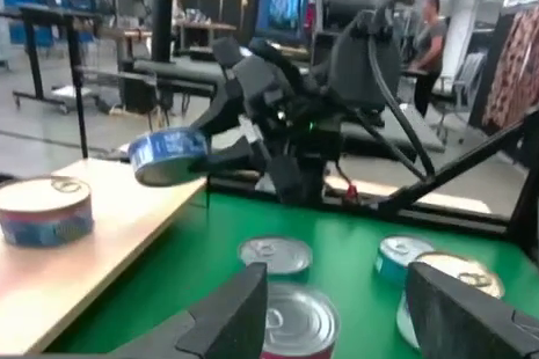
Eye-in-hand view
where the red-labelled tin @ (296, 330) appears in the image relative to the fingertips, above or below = below
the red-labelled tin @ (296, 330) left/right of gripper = left
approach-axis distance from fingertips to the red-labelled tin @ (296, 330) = 14 cm
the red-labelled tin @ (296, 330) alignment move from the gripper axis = 2 cm left; 13 cm down
